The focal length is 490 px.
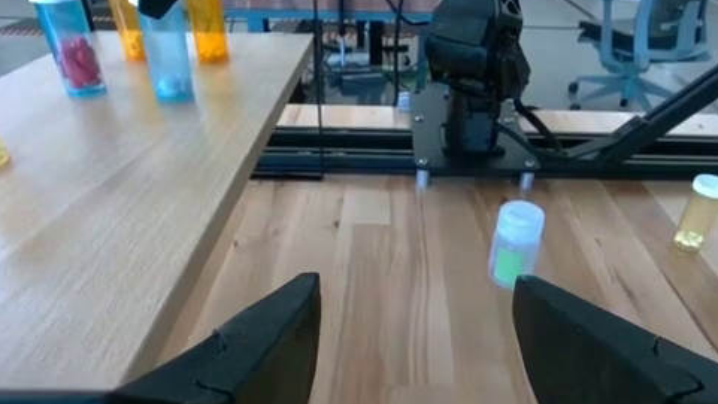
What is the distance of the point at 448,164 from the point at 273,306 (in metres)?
0.407

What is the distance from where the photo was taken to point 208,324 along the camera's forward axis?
335 millimetres

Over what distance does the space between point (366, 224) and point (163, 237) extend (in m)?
0.262

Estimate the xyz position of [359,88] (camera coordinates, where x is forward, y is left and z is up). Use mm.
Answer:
(2335, -3, 542)

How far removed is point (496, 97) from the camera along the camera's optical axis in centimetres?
45.6

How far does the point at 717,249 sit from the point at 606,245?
0.093 metres

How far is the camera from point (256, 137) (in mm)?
251

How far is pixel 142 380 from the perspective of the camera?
62 millimetres

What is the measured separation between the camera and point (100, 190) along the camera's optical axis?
20.9 centimetres

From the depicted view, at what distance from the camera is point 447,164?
476 mm

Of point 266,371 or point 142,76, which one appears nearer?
point 266,371

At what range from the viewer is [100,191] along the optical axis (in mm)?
209

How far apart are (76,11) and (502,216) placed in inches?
11.63

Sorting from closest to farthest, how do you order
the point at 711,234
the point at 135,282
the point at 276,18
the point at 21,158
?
1. the point at 135,282
2. the point at 21,158
3. the point at 711,234
4. the point at 276,18

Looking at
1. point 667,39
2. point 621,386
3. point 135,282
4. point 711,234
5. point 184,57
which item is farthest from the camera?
point 667,39

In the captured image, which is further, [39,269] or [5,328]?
[39,269]

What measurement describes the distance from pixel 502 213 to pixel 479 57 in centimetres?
14.7

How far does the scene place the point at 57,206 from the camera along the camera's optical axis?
7.86 inches

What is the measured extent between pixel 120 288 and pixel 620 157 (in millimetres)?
472

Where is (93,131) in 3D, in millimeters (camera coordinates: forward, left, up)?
(258, 138, 36)

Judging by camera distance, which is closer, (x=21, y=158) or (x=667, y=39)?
(x=21, y=158)

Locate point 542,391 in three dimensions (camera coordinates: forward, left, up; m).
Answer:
(0.089, -0.035, -0.036)

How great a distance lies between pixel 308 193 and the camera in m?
0.476
